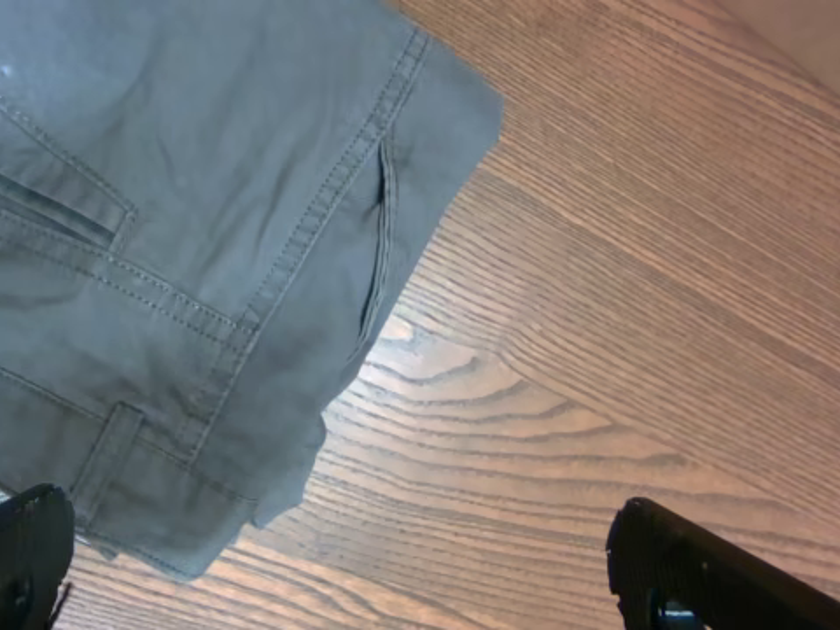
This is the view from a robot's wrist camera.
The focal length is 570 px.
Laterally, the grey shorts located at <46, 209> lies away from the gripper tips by four inches to the left.
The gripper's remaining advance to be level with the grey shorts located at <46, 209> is five inches.
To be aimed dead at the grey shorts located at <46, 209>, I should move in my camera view up.
